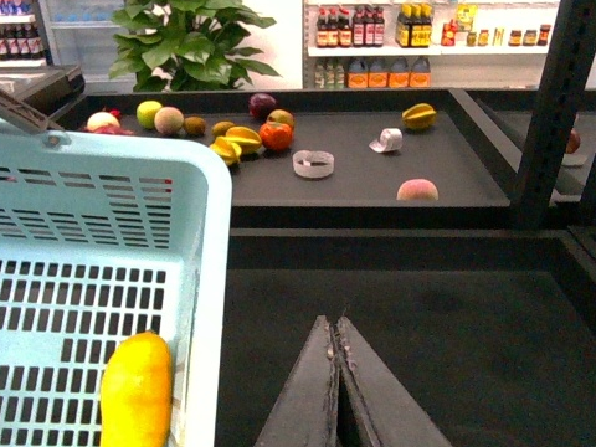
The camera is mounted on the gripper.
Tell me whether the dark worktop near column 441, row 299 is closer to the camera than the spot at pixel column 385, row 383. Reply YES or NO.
NO

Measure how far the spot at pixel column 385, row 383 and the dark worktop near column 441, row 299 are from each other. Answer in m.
0.734 m

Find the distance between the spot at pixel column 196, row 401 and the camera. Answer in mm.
290 mm

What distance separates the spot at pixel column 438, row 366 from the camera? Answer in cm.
66.6 cm

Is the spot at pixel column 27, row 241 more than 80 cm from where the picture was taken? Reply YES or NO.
NO

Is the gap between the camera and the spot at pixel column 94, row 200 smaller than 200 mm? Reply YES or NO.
NO

